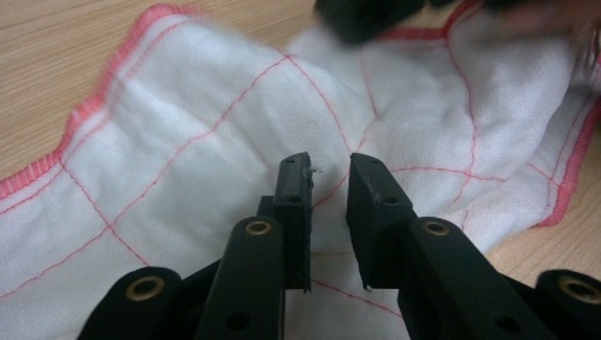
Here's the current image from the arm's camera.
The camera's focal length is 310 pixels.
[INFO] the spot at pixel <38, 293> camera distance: 4.0 inches
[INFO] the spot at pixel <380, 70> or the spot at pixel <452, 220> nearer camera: The spot at pixel <452, 220>
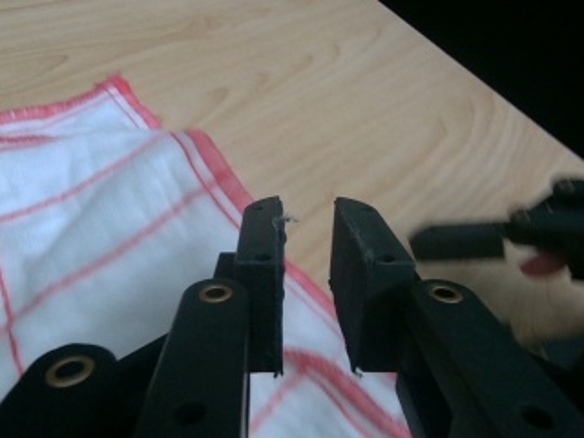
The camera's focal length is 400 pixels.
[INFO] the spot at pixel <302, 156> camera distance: 9.1 inches
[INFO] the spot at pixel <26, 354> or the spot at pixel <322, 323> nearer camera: The spot at pixel <26, 354>
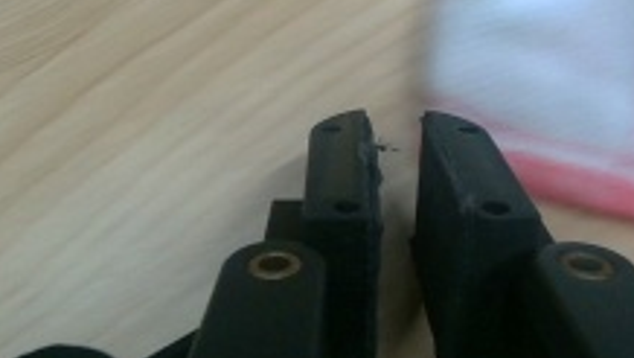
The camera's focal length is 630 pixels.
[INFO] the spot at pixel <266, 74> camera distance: 5.1 inches
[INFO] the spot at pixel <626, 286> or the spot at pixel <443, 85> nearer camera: The spot at pixel <626, 286>
